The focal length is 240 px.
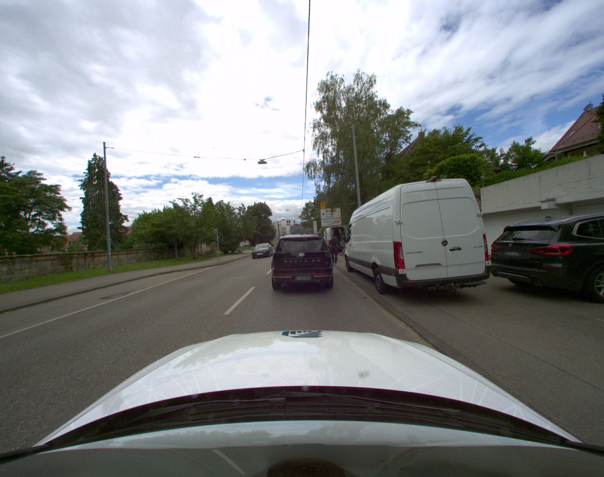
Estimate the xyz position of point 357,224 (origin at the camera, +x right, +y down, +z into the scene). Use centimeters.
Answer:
(194, -47, 854)

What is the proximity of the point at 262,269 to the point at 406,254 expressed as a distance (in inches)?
346

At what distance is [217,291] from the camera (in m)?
7.61

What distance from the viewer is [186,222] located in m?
21.9

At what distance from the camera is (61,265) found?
1534cm

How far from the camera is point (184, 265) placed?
63.3 feet

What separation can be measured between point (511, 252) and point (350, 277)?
4.89m

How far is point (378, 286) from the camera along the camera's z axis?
6.70m

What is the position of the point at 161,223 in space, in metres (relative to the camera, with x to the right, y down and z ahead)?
(-14.48, -1.52, 24.82)

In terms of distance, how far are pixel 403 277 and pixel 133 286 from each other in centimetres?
1105

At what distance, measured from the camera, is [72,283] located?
1167cm

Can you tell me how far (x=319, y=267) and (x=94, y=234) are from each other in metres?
53.0

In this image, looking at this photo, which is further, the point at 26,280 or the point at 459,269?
the point at 26,280

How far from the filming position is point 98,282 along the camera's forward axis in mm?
11844

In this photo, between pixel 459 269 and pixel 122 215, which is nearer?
pixel 459 269

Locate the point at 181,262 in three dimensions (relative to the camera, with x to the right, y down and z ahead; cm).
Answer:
(-1105, 215, 2216)

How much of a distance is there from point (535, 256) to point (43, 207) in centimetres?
5594

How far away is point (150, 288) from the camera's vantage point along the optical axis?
31.6 ft

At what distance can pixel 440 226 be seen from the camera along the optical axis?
16.7 feet

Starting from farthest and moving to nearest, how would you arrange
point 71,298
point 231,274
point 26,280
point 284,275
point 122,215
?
point 122,215 → point 26,280 → point 231,274 → point 71,298 → point 284,275

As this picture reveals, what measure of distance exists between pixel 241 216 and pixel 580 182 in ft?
110

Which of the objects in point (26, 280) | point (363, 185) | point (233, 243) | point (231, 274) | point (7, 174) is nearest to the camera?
point (231, 274)

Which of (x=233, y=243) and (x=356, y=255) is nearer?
(x=356, y=255)
